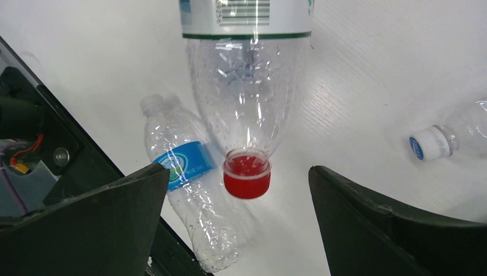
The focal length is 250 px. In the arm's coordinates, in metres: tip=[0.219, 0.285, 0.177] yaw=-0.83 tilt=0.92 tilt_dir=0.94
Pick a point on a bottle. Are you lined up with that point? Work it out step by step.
Bottle: pixel (457, 135)
Where the gripper would land if it went straight down: (272, 154)
Gap right in the image: about 0.177 m
Gap up in the image: about 0.022 m
Image right, in the arm's axes = (cos(yaw), sin(yaw)) = (cos(-0.83), sin(-0.83)) = (0.675, -0.738)
Image up, in the arm's axes = (-sin(yaw), cos(yaw)) = (0.738, 0.675)
Move = gap right * image right + gap up * image up = 0.177 * (0.675, -0.738) + 0.022 * (0.738, 0.675) = (0.136, -0.116) m
New position = tip + move = (0.219, 0.285) + (0.136, -0.116) = (0.355, 0.169) m
Length of the move = sqrt(0.136^2 + (-0.116)^2) = 0.179 m
Lined up (within 0.02 m)? 0.179 >= 0.02, so no
